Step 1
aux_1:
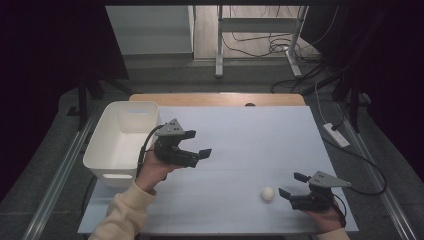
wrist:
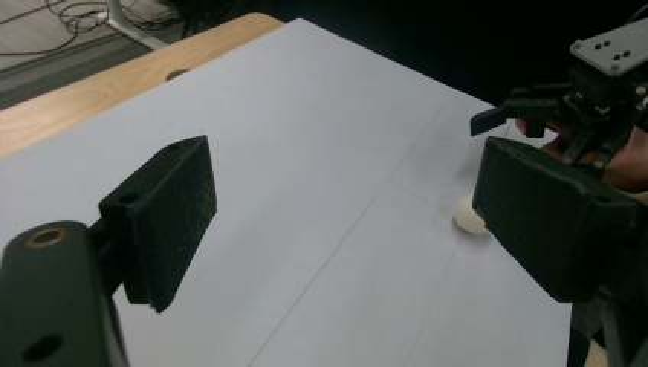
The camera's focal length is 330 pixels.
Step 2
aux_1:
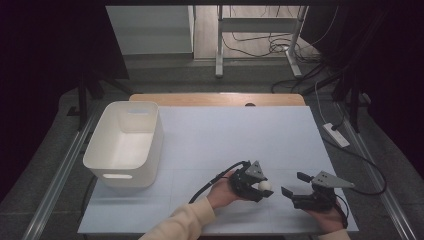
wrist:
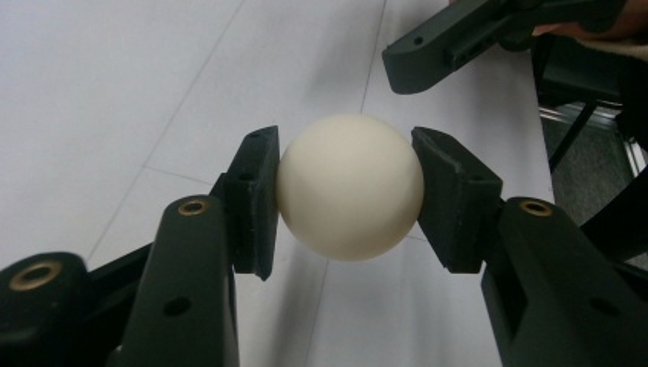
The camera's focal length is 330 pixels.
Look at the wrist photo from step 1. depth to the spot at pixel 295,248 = 11.5 inches
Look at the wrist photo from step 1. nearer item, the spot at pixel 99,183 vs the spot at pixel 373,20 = The spot at pixel 99,183
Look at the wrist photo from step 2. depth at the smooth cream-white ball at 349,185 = 2.8 inches
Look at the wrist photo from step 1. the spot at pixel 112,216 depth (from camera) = 2.6 inches
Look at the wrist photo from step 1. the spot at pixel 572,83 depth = 12.3 inches
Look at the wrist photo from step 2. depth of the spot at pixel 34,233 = 5.1 inches
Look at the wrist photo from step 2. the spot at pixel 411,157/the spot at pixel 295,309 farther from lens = The spot at pixel 295,309
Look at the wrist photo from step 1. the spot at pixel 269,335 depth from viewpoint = 9.4 inches
